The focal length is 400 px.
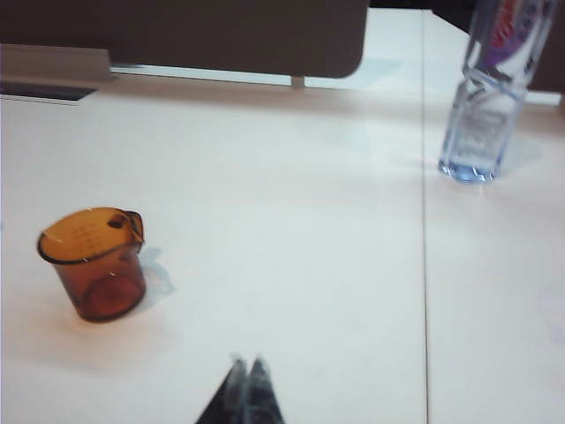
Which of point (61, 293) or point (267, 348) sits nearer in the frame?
point (267, 348)

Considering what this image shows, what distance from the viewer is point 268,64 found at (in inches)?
25.17

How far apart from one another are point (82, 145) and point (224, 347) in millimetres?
367

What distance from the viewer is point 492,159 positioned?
15.78 inches

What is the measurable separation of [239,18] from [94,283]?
0.49 meters

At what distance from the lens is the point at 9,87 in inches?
27.12

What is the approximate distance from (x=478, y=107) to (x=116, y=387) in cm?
36.8

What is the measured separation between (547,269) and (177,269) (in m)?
0.29

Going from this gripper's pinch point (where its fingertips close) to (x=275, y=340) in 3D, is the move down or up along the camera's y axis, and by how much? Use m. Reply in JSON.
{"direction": "down", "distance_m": 0.049}

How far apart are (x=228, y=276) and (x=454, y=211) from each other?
0.22 m

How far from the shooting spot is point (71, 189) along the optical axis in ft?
1.39

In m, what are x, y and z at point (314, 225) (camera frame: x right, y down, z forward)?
(0.025, 0.014, 0.367)

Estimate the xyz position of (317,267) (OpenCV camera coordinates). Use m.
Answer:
(0.024, 0.045, 0.322)

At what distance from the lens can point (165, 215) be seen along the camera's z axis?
0.38 m

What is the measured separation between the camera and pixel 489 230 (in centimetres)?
35.6

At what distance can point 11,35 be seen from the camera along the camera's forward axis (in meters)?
0.73

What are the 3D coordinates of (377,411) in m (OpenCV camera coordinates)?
(0.051, 0.113, 0.227)

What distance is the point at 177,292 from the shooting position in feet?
0.99

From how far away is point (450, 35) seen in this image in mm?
919

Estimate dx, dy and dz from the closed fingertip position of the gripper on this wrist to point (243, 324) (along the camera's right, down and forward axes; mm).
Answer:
(-22, 42, 182)

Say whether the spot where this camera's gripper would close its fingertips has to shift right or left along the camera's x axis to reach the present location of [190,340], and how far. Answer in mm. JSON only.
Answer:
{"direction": "left", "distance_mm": 56}

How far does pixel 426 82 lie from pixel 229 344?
57.3cm

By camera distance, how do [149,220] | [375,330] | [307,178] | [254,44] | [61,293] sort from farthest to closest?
[254,44] > [307,178] > [149,220] > [61,293] > [375,330]

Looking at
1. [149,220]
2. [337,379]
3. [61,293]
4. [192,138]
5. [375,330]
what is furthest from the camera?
[192,138]

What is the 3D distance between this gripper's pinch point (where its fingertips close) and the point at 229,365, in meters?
0.17

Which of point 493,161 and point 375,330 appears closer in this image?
point 375,330

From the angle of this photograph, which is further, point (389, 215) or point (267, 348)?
point (389, 215)
